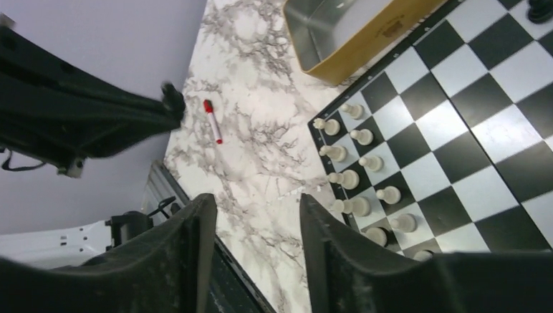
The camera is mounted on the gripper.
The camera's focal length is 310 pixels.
* **point (x=193, y=236) rearward offset from point (x=410, y=270):** 6 centimetres.
* **point (x=105, y=54) rearward offset from point (x=69, y=164):** 42 centimetres.
* **point (x=17, y=17) rearward offset from point (x=54, y=93):** 36 centimetres.
